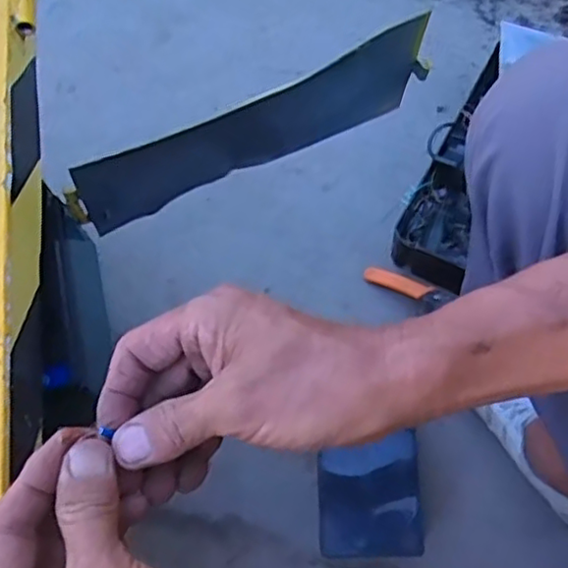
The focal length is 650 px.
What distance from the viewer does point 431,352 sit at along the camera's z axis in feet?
0.901

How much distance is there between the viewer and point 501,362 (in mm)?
282

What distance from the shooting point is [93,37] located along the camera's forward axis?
0.953m

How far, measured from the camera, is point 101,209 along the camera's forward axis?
51.5cm

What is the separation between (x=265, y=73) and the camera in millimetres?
916

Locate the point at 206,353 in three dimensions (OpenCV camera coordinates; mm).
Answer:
(-34, 31, 292)

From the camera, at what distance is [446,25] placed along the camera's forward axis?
0.924 metres

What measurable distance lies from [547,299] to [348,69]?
0.315 meters

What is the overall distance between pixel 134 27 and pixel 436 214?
525 millimetres

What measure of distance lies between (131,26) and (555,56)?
0.585 m

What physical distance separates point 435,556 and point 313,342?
498mm

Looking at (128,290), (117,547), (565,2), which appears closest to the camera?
(117,547)

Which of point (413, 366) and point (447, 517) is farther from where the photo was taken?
point (447, 517)

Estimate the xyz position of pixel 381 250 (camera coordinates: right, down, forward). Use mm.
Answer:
(121, -42, 807)

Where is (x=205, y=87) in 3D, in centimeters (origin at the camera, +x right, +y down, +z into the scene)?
(-11.0, -27.7, 92.5)

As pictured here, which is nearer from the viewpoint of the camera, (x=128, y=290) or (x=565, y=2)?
(x=128, y=290)

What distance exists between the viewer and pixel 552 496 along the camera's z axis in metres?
0.662

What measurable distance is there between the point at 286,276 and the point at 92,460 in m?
0.539

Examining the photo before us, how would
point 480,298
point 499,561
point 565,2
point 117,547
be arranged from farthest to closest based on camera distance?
point 565,2 > point 499,561 > point 480,298 > point 117,547

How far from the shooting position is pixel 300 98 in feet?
1.756

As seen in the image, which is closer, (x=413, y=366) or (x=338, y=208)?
(x=413, y=366)

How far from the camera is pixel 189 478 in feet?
1.064

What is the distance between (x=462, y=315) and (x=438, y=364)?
0.026 meters
